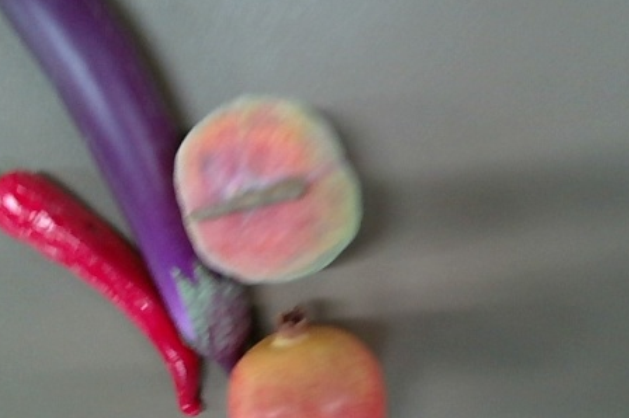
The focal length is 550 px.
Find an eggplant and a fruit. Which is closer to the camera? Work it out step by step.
Eggplant: at (84, 48), depth: about 23.1 cm
Fruit: at (266, 181), depth: about 20.9 cm
Depths: 20.9 < 23.1
Closer: fruit
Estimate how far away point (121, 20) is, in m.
0.262
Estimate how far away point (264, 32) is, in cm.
25.8
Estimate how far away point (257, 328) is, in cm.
29.8
